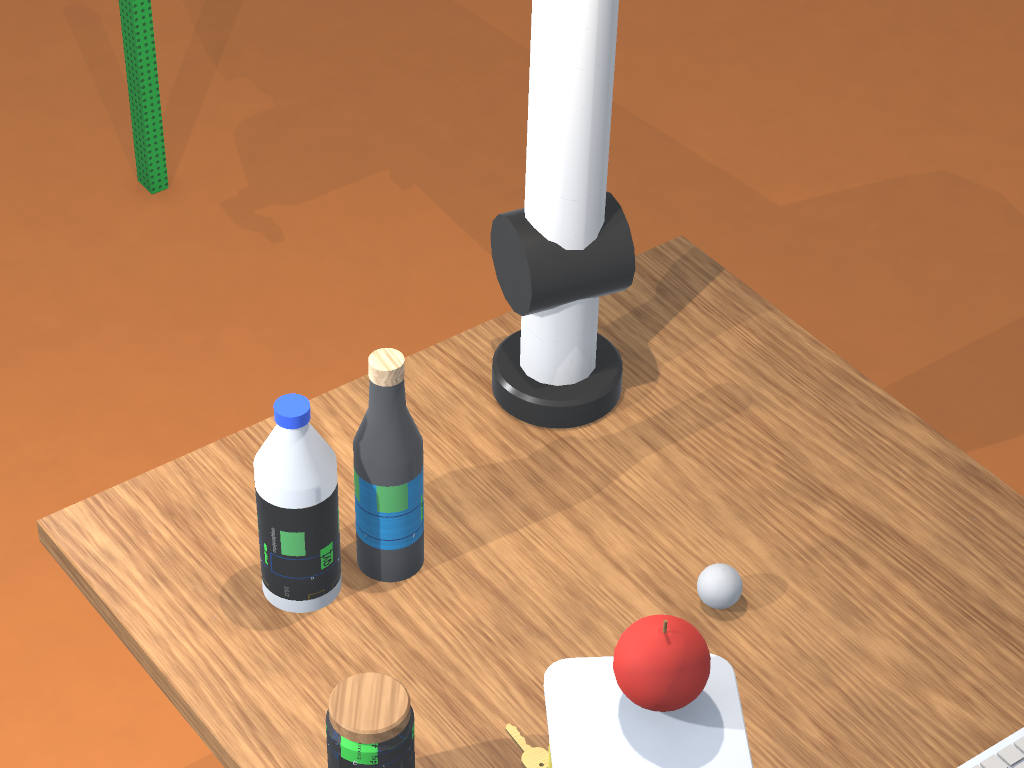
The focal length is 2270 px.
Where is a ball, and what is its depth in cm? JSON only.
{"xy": [719, 586], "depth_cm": 196.1}
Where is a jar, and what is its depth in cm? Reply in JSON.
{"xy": [370, 723], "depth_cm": 172.0}
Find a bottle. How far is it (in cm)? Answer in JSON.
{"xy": [297, 511], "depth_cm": 189.5}
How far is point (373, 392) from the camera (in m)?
1.888
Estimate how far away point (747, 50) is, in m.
3.897
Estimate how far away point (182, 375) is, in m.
3.208
